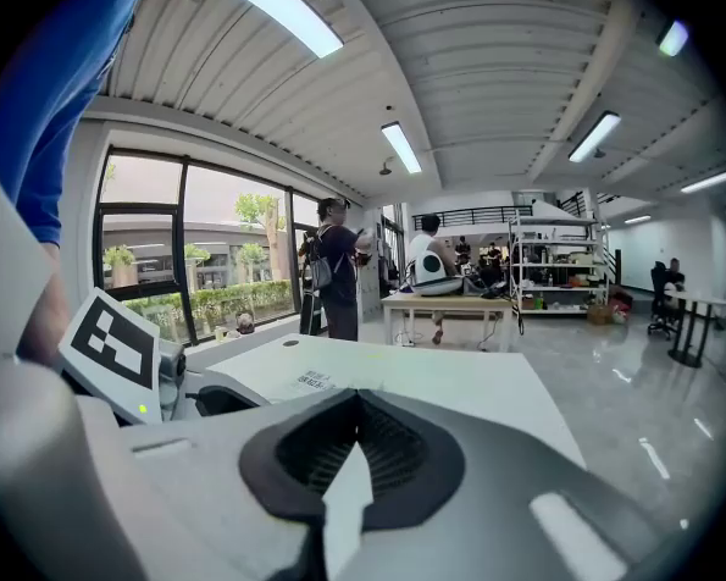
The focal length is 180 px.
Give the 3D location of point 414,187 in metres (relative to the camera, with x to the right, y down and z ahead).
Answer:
(1.093, -2.217, 3.614)

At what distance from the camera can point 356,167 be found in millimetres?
2849

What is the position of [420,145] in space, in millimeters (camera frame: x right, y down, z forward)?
(810, -2058, 2195)

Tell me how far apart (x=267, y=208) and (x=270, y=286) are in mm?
1199

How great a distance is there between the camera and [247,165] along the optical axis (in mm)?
1916

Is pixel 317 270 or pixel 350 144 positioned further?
pixel 350 144

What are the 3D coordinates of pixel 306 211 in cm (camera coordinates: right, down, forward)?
(-101.5, -144.4, 315.1)

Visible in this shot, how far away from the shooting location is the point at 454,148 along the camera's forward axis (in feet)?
7.296

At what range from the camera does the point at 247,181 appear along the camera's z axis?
7.062 ft

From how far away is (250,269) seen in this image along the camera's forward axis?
91.84 inches

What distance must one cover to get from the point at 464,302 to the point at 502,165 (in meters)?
3.164

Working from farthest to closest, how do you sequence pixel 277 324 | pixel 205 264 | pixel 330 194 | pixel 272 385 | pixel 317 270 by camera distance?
pixel 330 194 > pixel 277 324 > pixel 205 264 > pixel 317 270 > pixel 272 385

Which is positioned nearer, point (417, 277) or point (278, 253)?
point (417, 277)

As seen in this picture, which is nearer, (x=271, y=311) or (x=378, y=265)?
(x=271, y=311)

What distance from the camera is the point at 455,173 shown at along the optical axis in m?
2.990

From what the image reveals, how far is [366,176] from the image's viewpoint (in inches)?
124.46

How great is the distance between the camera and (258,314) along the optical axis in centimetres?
238.6

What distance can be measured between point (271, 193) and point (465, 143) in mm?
2947

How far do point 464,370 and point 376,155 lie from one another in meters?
3.131

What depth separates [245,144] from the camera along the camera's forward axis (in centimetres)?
164.9

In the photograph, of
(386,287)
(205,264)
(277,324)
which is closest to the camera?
(205,264)

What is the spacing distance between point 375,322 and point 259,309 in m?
1.956

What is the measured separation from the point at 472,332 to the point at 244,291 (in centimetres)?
332.1
